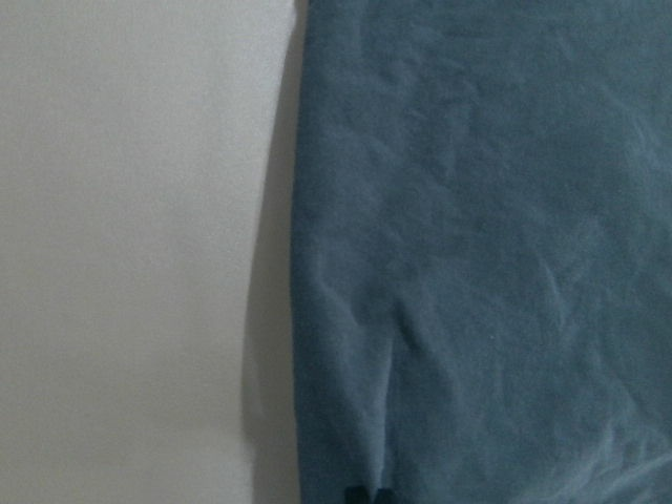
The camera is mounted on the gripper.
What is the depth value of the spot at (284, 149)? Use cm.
18.4 cm
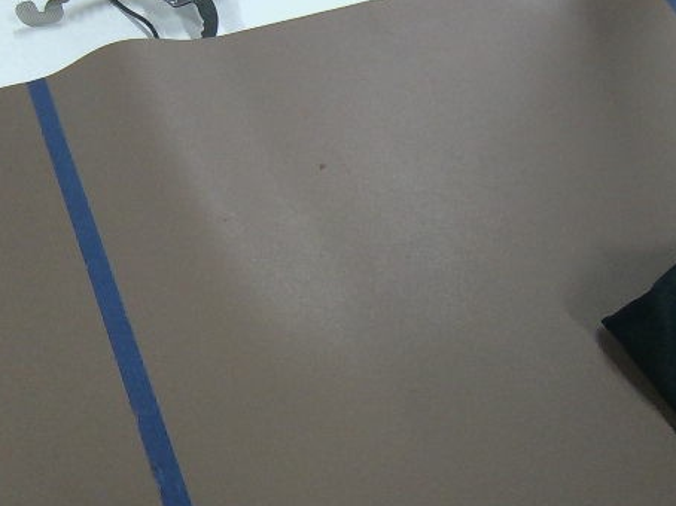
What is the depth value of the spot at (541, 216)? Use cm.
35.5 cm
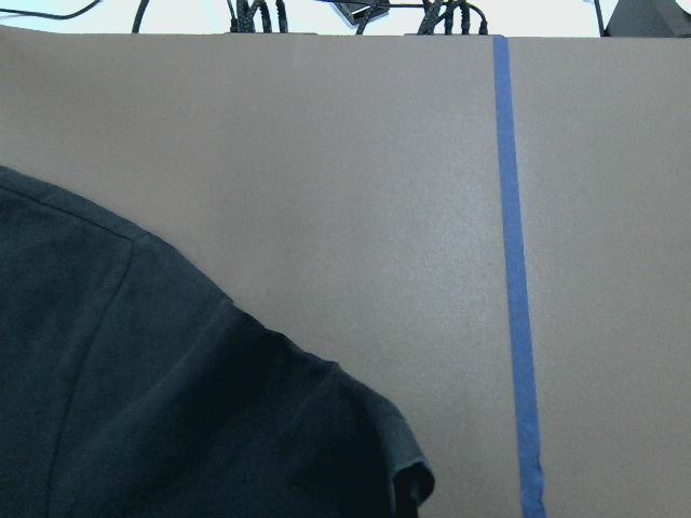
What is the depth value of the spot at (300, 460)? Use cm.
22.3 cm
